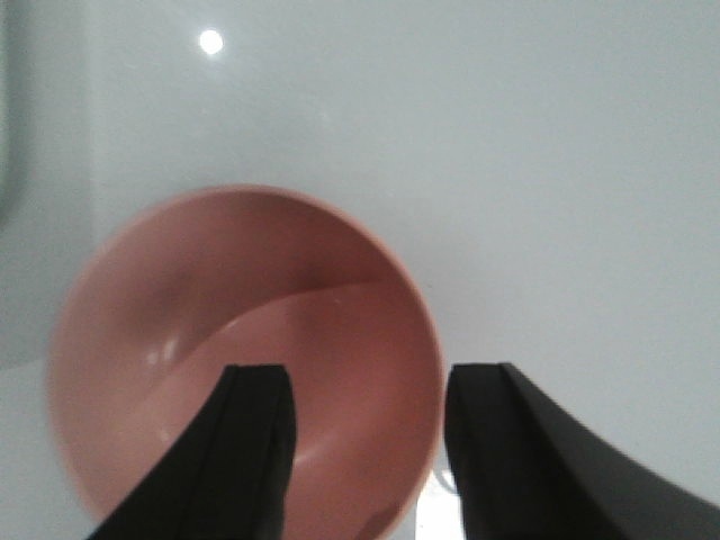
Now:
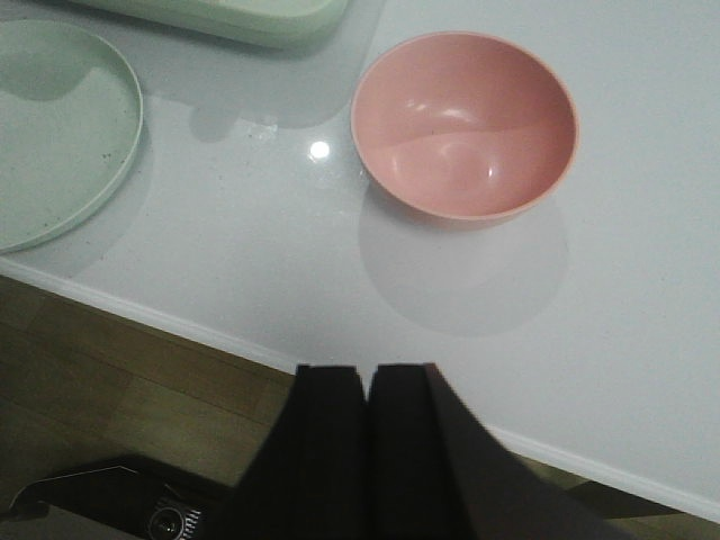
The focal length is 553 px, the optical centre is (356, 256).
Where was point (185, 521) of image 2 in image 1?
out of view
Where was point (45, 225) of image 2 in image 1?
out of view
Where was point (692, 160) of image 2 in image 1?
[625, 221]
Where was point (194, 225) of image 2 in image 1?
out of view
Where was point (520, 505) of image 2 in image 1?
on the gripper
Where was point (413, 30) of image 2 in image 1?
[146, 120]
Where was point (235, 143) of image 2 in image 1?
out of view
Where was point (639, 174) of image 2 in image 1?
[551, 276]
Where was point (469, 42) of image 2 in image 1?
[204, 213]
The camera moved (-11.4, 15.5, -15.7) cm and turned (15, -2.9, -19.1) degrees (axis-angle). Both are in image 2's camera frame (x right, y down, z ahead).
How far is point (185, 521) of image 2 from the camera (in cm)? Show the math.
In image 1: out of view, so can't triangulate
Depth by eye ≈ 92.8 cm
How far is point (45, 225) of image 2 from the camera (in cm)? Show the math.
In image 1: out of view, so can't triangulate
Depth by eye ≈ 35.6 cm
